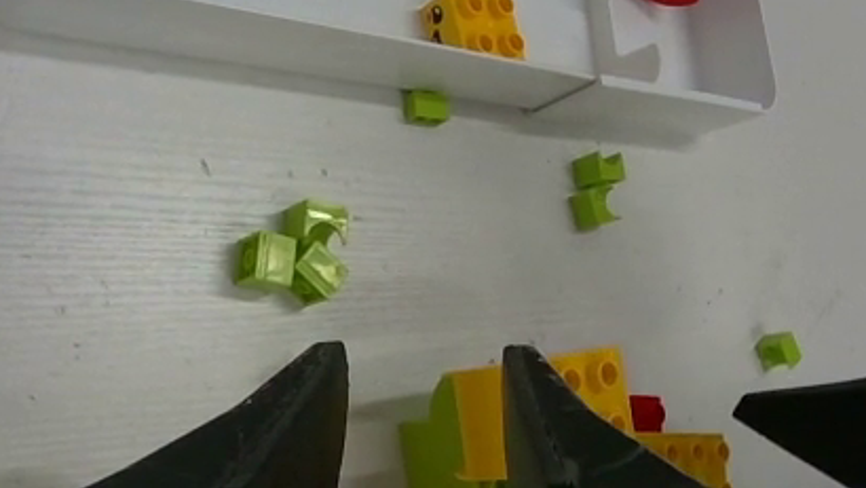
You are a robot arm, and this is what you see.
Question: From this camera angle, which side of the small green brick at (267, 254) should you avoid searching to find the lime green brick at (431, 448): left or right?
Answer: left

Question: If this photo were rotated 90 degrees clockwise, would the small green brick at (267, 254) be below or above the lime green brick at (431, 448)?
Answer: above

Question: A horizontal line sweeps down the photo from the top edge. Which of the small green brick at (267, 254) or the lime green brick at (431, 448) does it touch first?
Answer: the small green brick

